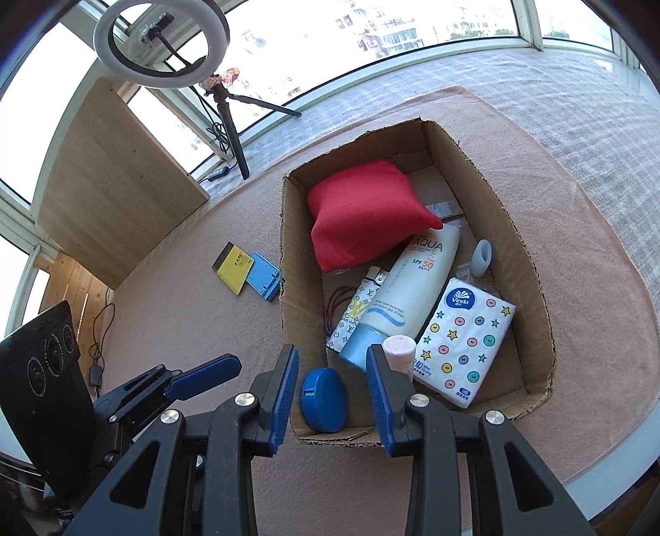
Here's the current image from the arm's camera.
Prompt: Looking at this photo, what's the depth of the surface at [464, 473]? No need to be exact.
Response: 135 millimetres

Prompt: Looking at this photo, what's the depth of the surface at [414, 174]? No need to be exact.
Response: 254 millimetres

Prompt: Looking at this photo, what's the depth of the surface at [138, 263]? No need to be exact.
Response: 578 millimetres

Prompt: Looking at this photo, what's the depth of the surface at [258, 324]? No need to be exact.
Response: 278 millimetres

